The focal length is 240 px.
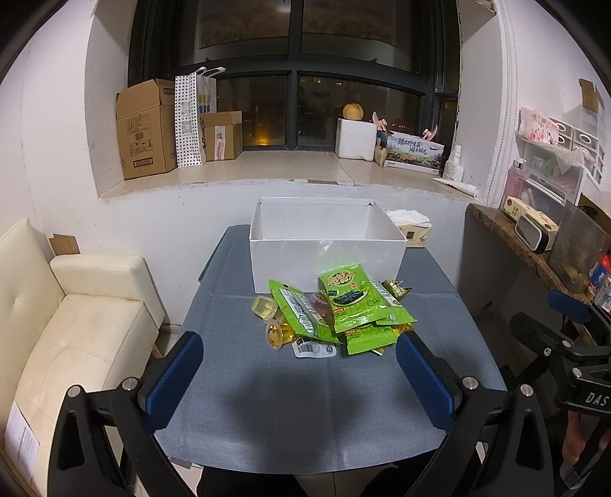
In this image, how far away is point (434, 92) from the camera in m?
0.834

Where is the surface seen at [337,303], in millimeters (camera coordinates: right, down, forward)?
(52, 56, 334)

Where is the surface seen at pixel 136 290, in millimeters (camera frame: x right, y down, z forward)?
(-622, 98, 727)

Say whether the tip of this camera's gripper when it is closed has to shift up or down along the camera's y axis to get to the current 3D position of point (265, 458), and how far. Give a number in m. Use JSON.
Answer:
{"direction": "down", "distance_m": 0.200}

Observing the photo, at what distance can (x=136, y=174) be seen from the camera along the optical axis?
73.7cm

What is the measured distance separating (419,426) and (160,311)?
3.353 ft

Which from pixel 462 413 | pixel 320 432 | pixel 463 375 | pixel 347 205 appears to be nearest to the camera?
pixel 462 413

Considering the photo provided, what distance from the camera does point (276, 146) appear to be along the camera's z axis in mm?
1072

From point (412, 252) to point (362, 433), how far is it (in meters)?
0.491

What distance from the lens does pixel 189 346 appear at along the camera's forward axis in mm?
93

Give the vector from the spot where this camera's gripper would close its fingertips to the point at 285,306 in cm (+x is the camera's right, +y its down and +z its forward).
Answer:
(-2.5, 2.8, 22.3)

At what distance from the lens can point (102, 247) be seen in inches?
28.15

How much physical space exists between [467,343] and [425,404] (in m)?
0.395

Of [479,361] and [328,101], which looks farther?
[328,101]

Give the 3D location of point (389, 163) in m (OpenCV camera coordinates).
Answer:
(0.383, -0.440, 0.902)

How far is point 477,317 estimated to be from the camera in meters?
1.136

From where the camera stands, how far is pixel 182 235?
0.721 m

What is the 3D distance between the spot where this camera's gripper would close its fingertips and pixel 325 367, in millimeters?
232

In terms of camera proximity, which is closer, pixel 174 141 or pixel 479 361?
pixel 479 361

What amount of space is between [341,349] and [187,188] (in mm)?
616

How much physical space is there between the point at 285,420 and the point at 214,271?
13.70 inches

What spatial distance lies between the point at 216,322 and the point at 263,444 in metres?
0.223

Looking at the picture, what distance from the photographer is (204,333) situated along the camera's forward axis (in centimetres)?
36.4

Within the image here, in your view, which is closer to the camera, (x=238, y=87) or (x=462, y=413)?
(x=462, y=413)

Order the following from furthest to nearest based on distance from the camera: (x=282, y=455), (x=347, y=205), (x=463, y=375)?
1. (x=347, y=205)
2. (x=463, y=375)
3. (x=282, y=455)

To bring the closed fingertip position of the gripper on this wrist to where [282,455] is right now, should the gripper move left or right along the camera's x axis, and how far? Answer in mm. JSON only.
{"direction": "left", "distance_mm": 23}

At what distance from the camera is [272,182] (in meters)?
0.642
